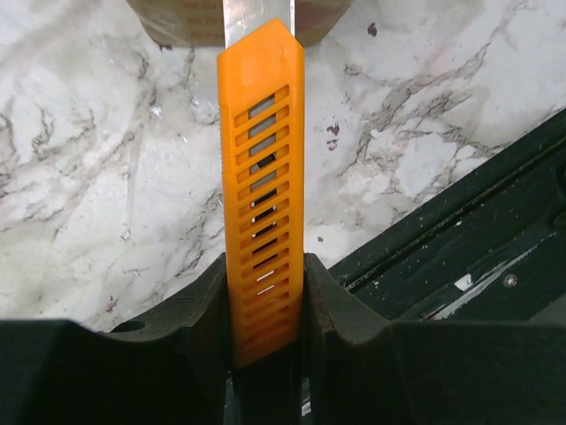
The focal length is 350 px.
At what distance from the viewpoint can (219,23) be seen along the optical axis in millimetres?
204

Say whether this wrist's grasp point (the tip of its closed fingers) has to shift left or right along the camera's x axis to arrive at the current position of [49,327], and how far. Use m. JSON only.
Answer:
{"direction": "left", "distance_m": 0.016}

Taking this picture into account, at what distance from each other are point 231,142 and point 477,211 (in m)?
0.28

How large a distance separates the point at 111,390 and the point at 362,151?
0.26 metres

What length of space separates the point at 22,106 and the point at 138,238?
0.391ft

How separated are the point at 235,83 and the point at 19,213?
0.822 feet

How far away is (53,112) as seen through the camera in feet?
0.79

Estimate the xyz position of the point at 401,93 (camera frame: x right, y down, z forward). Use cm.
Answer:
(9.1, -9.7, 27.1)

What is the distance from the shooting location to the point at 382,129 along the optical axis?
0.27m

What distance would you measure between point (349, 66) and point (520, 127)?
0.16 metres

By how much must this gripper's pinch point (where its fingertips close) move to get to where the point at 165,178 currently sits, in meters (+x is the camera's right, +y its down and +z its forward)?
(-0.083, -0.048, 0.110)

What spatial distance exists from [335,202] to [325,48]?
4.59 inches

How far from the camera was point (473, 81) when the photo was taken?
277mm

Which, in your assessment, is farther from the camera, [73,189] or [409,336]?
[73,189]

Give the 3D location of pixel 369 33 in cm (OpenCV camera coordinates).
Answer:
(6.3, -13.9, 26.0)

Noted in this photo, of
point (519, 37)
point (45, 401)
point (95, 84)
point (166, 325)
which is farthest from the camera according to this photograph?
point (519, 37)

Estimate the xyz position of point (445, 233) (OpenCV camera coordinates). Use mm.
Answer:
(138, 14, 300)

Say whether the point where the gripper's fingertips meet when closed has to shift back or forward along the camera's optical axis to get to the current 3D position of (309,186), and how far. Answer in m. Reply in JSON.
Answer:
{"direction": "forward", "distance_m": 0.125}

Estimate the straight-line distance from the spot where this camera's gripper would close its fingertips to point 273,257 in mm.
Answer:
49

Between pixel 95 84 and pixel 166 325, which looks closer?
pixel 166 325

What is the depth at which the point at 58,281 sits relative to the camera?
26.1cm

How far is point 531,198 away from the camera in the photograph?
11.93 inches

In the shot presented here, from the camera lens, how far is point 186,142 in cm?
25.6

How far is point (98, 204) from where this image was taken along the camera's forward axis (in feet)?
0.84

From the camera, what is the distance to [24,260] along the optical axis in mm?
256

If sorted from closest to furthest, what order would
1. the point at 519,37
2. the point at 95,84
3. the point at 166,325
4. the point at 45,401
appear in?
the point at 45,401 < the point at 166,325 < the point at 95,84 < the point at 519,37

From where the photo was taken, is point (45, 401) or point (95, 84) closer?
point (45, 401)
